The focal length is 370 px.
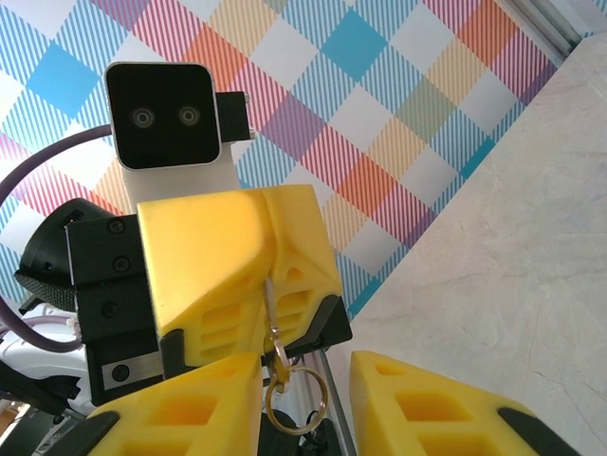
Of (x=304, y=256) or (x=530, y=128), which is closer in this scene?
(x=304, y=256)

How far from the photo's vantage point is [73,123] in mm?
618

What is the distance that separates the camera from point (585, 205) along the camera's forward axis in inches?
16.23

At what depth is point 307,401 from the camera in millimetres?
644

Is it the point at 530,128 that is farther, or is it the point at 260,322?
the point at 530,128

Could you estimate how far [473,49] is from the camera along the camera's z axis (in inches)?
26.43

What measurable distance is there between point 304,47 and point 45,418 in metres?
0.678

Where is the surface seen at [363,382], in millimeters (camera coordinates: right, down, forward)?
(13, 30, 74)

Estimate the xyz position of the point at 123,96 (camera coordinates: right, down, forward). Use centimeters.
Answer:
(-6.7, -5.1, 14.2)

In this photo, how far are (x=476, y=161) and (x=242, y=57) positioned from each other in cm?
47.9

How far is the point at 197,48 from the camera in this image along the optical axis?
2.023 feet

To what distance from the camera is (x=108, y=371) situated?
0.428ft

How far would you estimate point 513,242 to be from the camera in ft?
1.544

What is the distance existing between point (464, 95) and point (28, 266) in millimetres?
720

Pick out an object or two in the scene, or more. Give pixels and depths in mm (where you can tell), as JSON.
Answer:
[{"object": "thin grey key", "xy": [273, 318], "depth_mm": 92}, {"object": "brass key ring", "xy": [296, 404]}]

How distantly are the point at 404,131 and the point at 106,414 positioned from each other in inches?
27.63

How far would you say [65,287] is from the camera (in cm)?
19.3

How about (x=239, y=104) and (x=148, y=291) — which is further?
(x=239, y=104)
